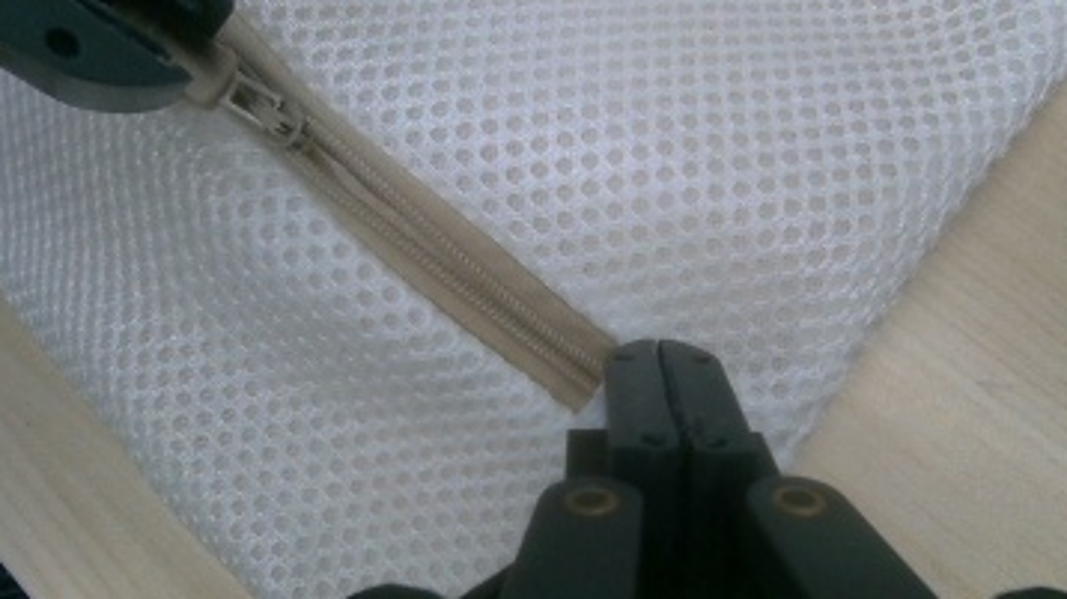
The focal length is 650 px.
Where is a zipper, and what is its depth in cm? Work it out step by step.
Pixel: (442, 254)
Opposite edges: (374, 249), (426, 188)
Apparent size = sqrt((426 - 374)^2 + (249 - 188)^2) = 80 px
Real size ≈ 1.5 cm
Depth = focal length * real size / apparent size = 650 * 1.5 / 80 = 12.2 cm
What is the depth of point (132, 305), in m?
0.125
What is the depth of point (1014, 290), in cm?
11.3
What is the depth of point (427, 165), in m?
0.122
